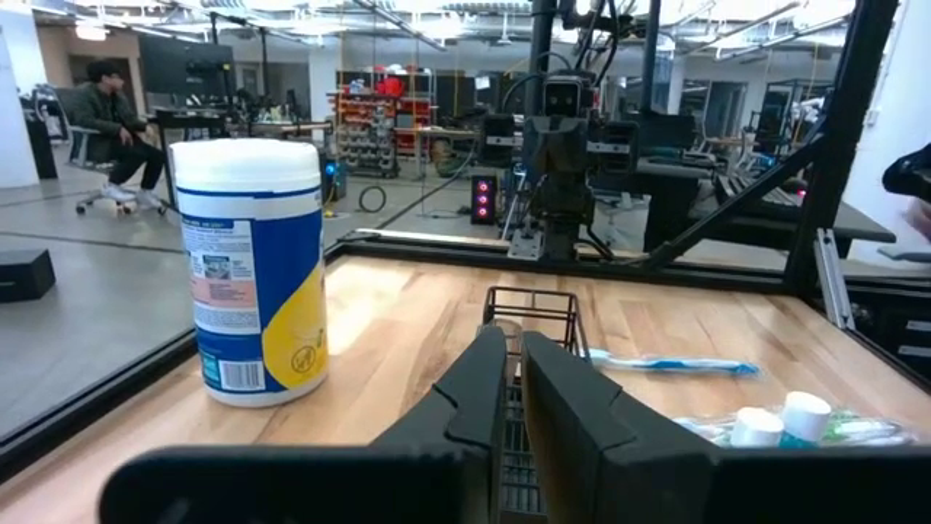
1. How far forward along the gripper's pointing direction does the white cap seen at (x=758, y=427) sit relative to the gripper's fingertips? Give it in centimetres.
The white cap seen at (x=758, y=427): 17.2 centimetres.
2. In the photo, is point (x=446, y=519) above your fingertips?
No.
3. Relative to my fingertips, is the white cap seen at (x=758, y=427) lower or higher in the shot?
The white cap seen at (x=758, y=427) is lower in the shot.
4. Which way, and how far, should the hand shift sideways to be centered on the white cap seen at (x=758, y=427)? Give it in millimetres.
My estimate is 191 millimetres right.
